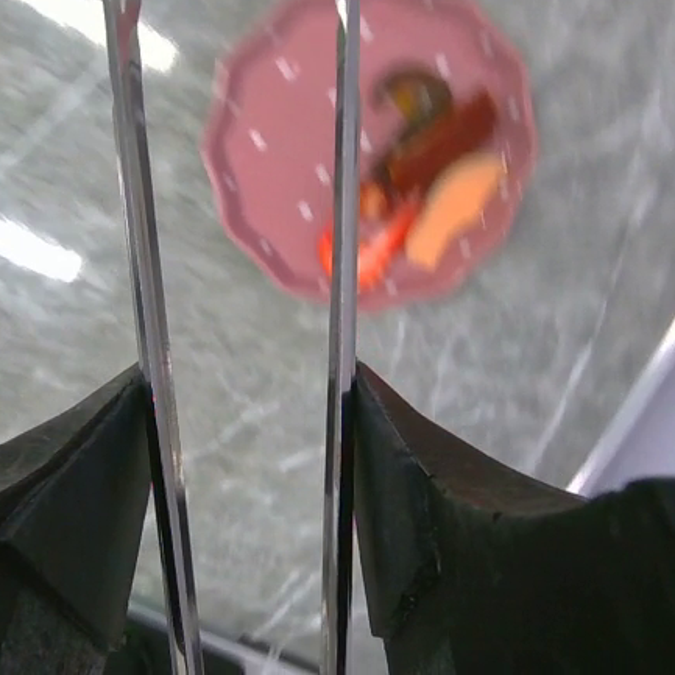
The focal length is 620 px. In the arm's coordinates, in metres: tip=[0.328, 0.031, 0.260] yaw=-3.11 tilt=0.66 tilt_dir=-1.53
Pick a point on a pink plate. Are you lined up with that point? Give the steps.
Pink plate: at (268, 136)
Spot straight below the gripper: (269, 247)
Offset right in the picture ≈ 0.000 m
Offset up in the picture ≈ 0.067 m
Picture right, in the arm's axes = (cos(yaw), sin(yaw)) = (cos(-3.11), sin(-3.11)) = (-1.000, -0.032)
Picture up, in the arm's axes = (-sin(yaw), cos(yaw)) = (0.032, -1.000)
Move = offset right · picture right + offset up · picture up = 0.000 · (-1.000, -0.032) + 0.067 · (0.032, -1.000) = (0.002, -0.067) m
Target = tip + move = (0.328, 0.031) + (0.002, -0.067) = (0.330, -0.036) m
Distance to move = √(0.002² + (-0.067)²) = 0.067 m
Lined up (within 0.02 m)? 0.067 ≥ 0.02, so no
